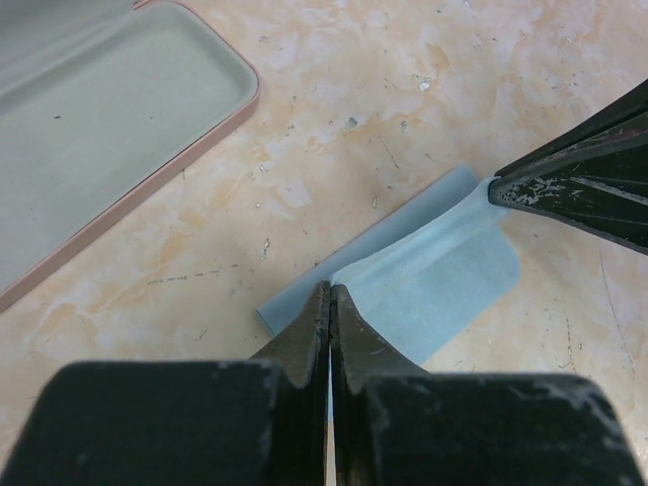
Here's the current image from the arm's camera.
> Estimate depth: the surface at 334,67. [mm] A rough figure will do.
222
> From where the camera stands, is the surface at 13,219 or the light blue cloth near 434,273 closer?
surface at 13,219
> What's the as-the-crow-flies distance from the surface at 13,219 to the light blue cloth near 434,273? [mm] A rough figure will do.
188
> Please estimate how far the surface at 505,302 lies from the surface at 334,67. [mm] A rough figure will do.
159
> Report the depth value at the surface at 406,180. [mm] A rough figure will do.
213
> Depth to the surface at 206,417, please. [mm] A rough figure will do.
32
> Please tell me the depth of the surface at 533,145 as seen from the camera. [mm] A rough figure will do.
245
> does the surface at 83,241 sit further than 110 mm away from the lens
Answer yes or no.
Yes
